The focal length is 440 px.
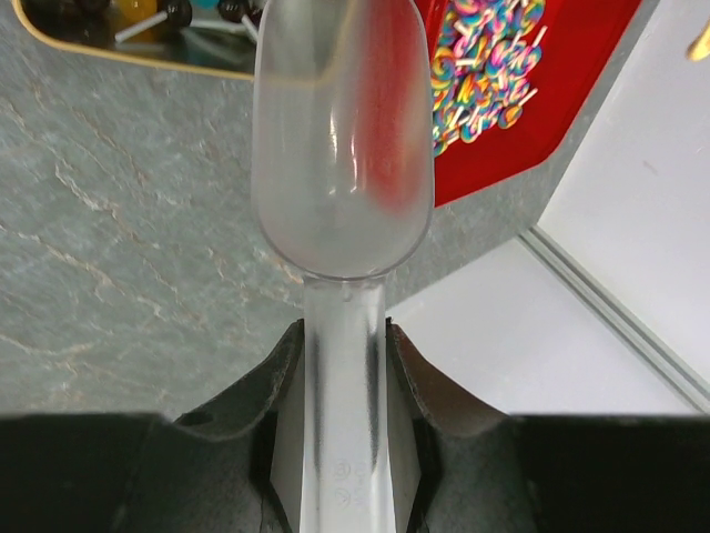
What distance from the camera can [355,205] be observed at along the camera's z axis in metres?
0.120

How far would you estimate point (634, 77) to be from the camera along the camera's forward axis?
476 mm

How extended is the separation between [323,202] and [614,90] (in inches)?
20.55

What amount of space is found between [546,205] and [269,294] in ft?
1.510

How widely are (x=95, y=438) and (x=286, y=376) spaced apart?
62mm

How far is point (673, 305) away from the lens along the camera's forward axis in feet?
1.868

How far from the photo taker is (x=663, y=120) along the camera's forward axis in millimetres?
471

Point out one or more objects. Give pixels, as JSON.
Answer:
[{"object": "clear plastic scoop", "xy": [342, 144]}]

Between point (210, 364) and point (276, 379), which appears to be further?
point (210, 364)

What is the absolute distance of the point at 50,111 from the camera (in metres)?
0.199

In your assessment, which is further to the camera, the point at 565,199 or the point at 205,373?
the point at 565,199

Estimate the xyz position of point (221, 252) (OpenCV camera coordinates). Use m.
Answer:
(-0.102, -0.012, 0.335)

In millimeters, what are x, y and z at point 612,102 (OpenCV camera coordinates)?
(307, -195, 507)

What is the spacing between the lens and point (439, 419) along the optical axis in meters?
0.068

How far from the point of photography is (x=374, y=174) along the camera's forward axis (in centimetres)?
11.8

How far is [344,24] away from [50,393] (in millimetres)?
376

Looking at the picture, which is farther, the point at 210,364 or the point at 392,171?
the point at 210,364

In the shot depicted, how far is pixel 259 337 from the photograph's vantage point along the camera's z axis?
18.33 inches
